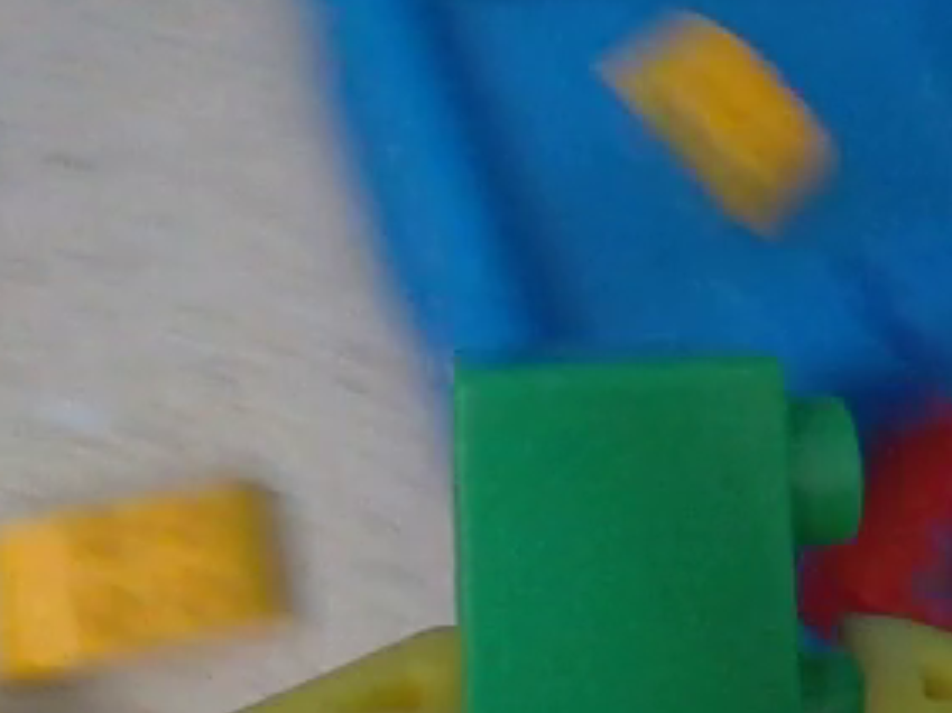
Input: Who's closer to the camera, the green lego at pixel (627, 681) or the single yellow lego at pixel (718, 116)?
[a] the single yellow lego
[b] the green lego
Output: b
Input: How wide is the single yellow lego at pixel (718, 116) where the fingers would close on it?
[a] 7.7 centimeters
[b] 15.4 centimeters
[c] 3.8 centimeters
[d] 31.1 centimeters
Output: c
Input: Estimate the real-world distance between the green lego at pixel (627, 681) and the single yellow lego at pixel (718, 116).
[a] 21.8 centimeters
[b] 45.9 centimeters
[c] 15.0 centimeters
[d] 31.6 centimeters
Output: d
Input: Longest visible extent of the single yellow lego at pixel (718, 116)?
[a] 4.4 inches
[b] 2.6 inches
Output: b
